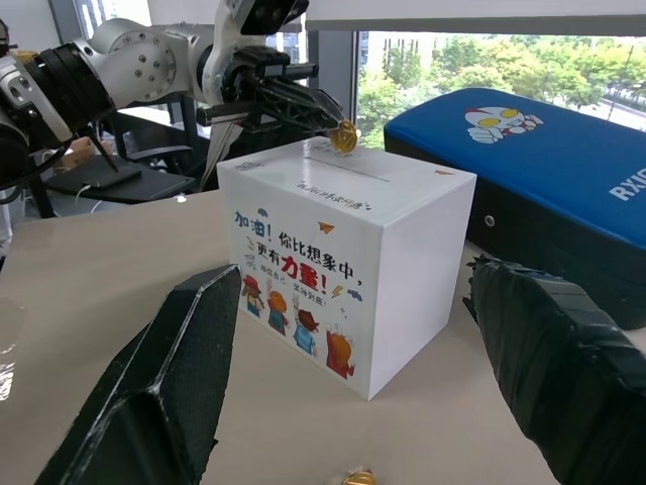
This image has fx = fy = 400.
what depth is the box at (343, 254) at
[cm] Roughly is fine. Roughly 26 cm
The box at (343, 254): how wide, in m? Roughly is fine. Roughly 0.20 m
